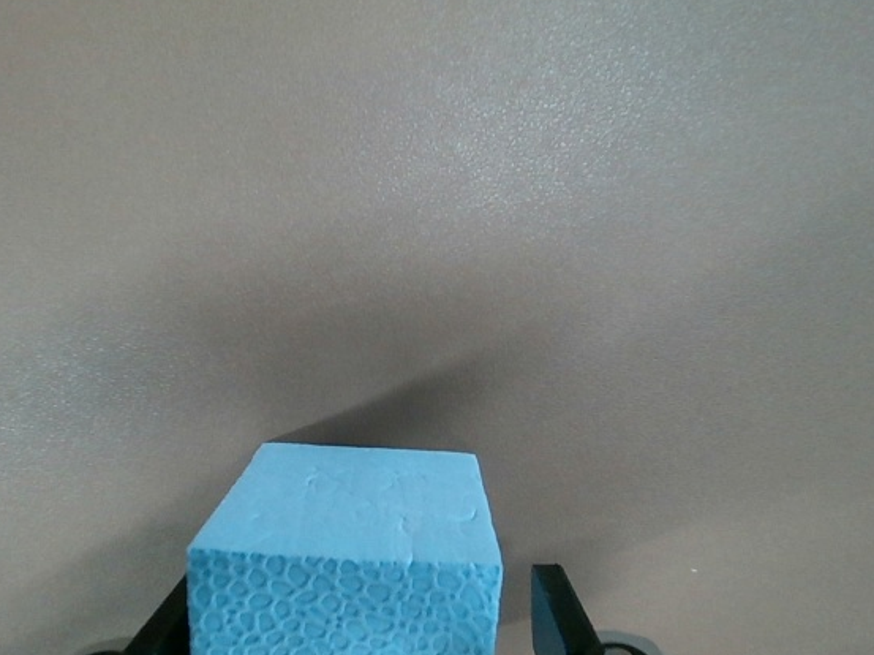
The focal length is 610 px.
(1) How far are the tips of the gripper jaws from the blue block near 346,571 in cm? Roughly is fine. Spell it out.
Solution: Six centimetres
